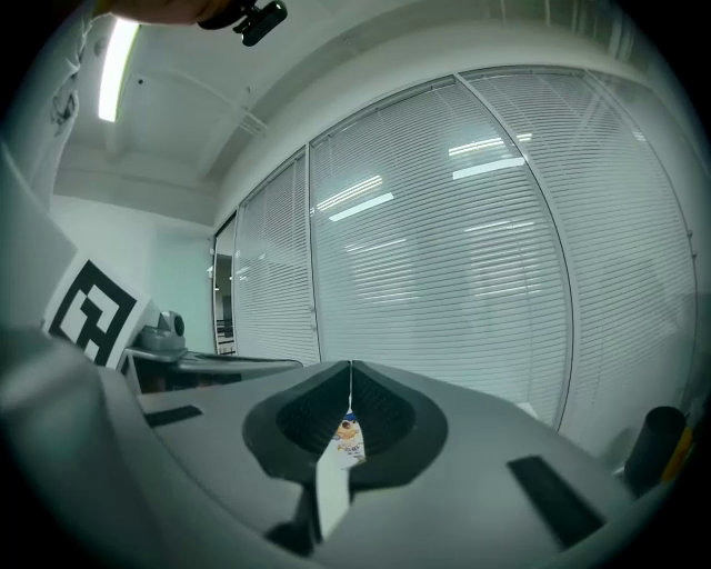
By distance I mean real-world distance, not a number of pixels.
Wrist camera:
Going straight from pixel 423,153 to pixel 446,333 covers 76 cm.
Looking through the camera, pixel 446,333 is about 55 cm away.
For pixel 423,153 versus pixel 318,347, the deeper object is pixel 318,347.
From the lens, pixel 469,155 is about 51 cm away.
distance from pixel 441,315 to pixel 460,195 is roughly 46 cm
The depth of pixel 441,315 is 56 cm.
